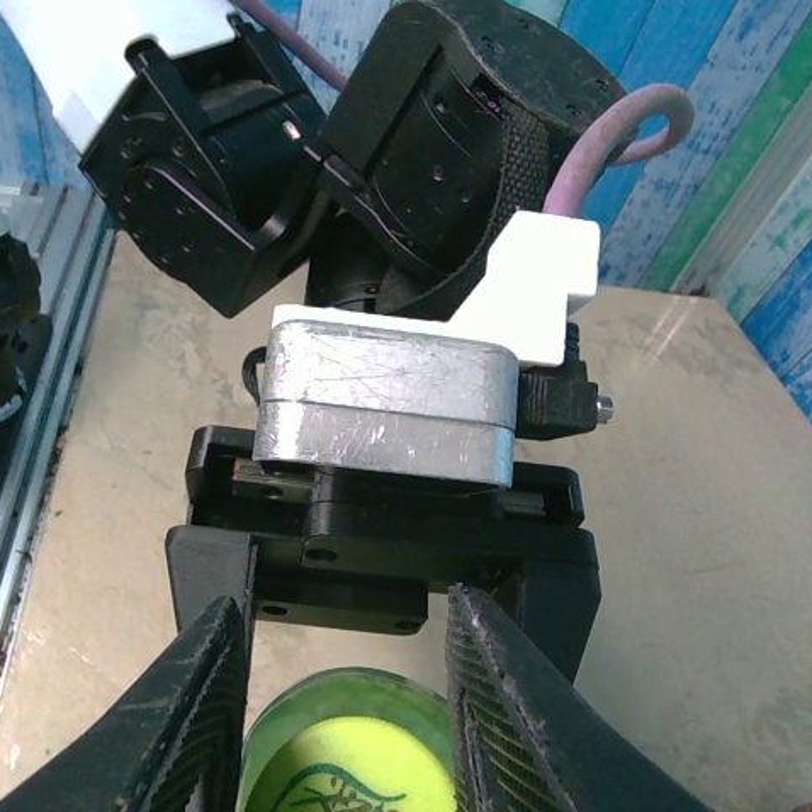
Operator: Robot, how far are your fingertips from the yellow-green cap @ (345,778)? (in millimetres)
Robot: roughly 19 millimetres
